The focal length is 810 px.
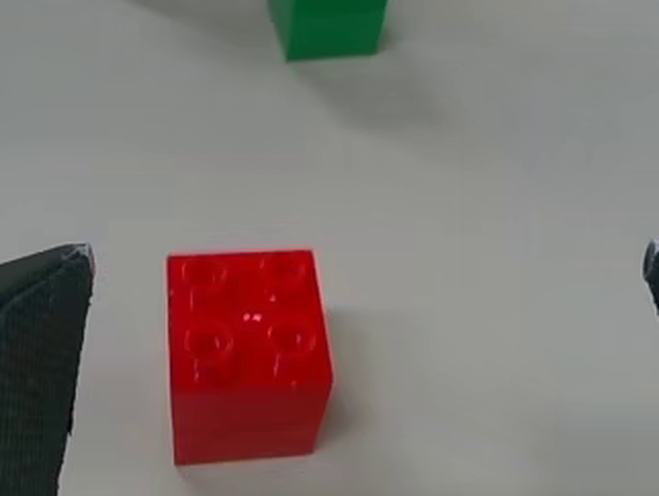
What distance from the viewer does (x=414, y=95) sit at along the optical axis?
0.829 feet

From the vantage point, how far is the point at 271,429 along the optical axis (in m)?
0.166

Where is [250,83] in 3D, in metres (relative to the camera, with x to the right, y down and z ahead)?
(-0.024, -0.051, 0.246)

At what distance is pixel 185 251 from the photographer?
0.206 meters

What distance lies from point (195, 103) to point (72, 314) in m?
0.152

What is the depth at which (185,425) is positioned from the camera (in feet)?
0.520

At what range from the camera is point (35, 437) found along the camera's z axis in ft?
0.263

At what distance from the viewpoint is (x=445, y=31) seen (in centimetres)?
27.2

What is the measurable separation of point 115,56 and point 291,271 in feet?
0.389

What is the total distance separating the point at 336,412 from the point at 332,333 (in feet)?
0.066

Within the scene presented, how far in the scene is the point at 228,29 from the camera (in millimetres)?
258

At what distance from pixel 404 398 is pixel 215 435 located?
0.047m

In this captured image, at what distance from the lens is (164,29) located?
25.4cm

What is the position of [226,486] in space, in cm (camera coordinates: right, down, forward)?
(-2.2, 5.0, 17.4)

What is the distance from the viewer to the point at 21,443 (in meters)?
0.076

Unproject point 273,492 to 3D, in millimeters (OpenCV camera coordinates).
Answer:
(-12, 51, 175)
